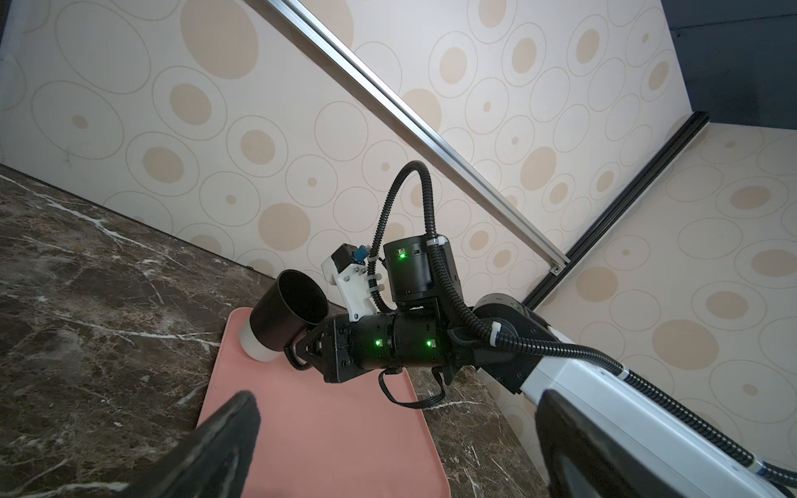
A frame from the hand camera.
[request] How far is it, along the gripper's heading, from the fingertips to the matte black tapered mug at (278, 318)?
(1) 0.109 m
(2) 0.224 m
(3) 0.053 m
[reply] 2
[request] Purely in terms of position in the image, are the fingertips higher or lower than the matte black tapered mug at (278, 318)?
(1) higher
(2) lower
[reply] 2
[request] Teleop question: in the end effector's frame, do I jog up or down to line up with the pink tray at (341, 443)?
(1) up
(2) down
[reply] 2
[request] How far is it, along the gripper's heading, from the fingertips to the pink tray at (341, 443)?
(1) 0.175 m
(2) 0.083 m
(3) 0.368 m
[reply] 1
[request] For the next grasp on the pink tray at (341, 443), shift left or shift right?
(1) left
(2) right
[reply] 1
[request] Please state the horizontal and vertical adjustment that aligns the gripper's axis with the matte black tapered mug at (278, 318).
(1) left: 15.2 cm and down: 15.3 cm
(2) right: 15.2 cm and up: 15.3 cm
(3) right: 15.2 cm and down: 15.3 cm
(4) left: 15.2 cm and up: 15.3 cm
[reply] 1
